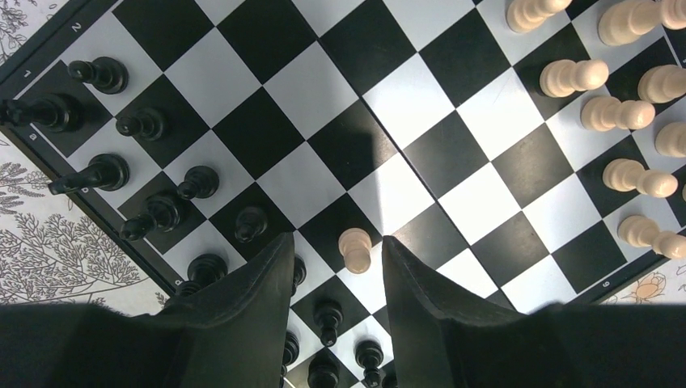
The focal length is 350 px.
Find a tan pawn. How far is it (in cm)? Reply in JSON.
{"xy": [568, 76], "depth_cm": 14.7}
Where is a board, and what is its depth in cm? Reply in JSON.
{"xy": [363, 111], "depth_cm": 16.3}
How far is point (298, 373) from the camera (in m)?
0.20
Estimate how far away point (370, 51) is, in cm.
15.6
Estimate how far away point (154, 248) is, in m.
0.18
